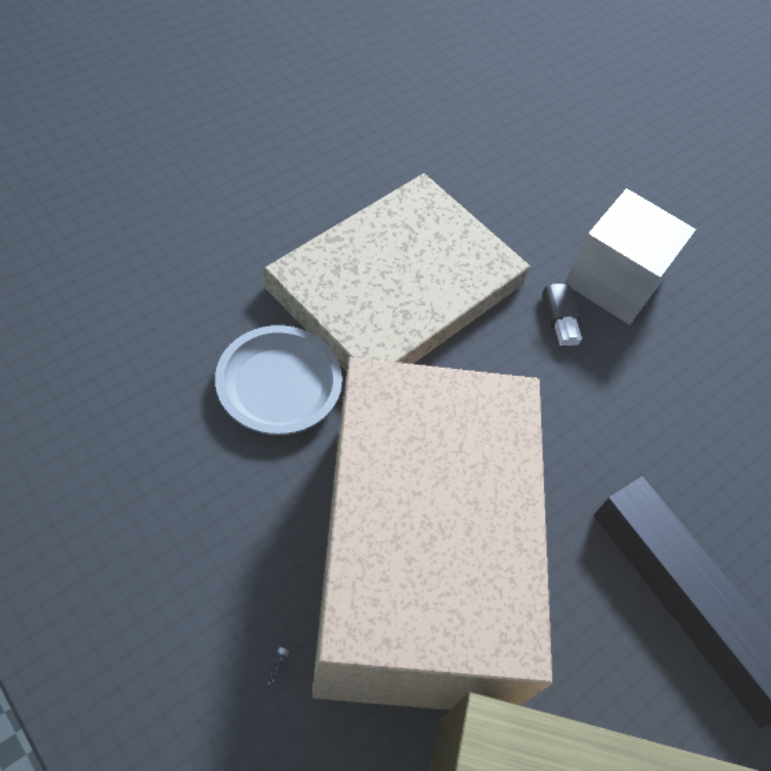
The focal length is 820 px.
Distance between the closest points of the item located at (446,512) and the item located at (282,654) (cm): 1.2
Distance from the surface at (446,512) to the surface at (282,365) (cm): 15.5
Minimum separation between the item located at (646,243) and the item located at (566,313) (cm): 0.8
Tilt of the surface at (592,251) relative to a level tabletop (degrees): 90
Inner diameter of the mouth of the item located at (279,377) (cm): 5.9
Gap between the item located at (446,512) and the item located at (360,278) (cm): 2.4
